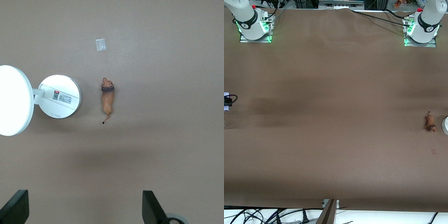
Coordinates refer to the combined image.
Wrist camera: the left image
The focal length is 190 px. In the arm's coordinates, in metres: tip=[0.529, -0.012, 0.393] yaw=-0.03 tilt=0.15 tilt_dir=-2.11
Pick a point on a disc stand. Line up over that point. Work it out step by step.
Disc stand: at (60, 96)
Spot straight below the gripper: (104, 113)
Offset right in the image ≈ -0.120 m
Offset up in the image ≈ 0.053 m
Image right, in the arm's axes = (cos(yaw), sin(yaw)) = (cos(-0.03), sin(-0.03)) = (1.000, -0.030)
Image up, in the arm's axes = (-sin(yaw), cos(yaw)) = (0.030, 1.000)
Move = offset right · image right + offset up · image up = -0.120 · (1.000, -0.030) + 0.053 · (0.030, 1.000) = (-0.118, 0.057) m
New position = tip + move = (0.529, -0.012) + (-0.118, 0.057) = (0.411, 0.045) m
Length of the move = √((-0.118)² + 0.057²) = 0.131 m
Lined up already (within 0.02 m)? 0.131 ≥ 0.02, so no
